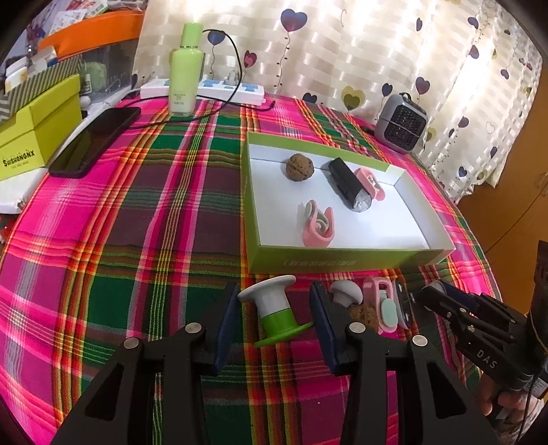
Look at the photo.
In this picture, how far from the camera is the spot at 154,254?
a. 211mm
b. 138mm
b
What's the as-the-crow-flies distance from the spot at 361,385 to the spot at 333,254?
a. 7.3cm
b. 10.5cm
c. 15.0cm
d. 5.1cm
b
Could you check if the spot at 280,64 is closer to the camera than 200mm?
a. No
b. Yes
a
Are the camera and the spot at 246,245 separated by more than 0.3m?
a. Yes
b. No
b
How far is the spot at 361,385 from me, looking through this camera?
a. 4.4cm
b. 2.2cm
a
